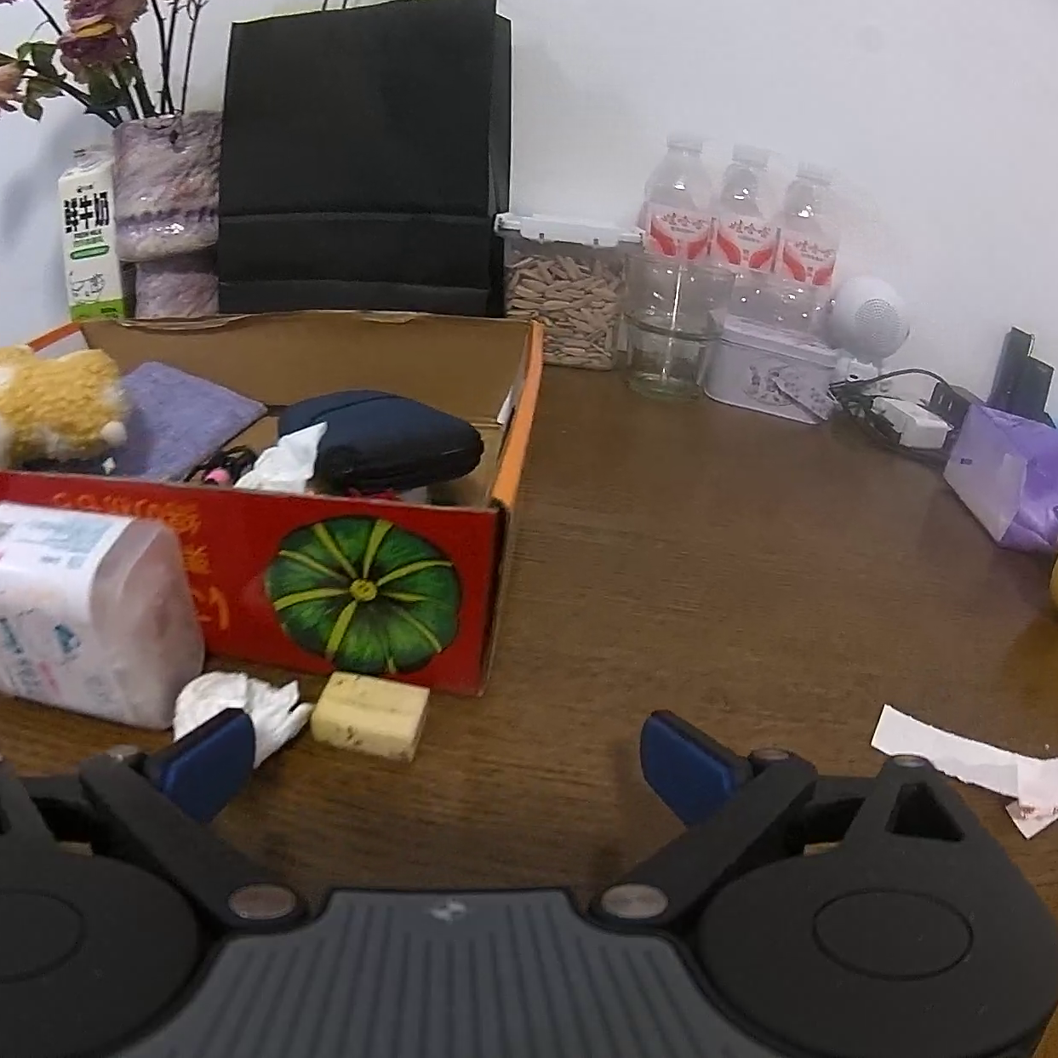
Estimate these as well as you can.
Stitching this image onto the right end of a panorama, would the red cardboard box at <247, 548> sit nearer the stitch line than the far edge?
yes
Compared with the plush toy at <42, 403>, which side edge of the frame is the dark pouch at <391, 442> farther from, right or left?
left
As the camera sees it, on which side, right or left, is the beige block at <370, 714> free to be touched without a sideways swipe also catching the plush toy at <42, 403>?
right
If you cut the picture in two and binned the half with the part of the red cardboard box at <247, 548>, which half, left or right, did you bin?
left
